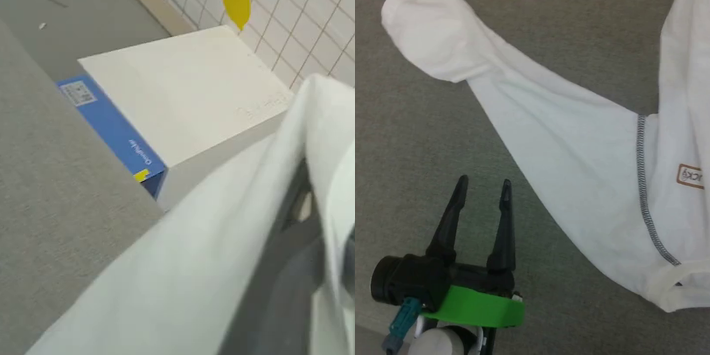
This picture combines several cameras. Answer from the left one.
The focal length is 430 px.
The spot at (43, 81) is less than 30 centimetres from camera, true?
nope
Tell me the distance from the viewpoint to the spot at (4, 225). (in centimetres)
29.4 centimetres
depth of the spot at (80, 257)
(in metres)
0.292 metres
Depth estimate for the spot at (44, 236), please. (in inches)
11.6 inches
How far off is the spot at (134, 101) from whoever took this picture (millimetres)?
669 millimetres
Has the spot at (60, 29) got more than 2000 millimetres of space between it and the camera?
nope
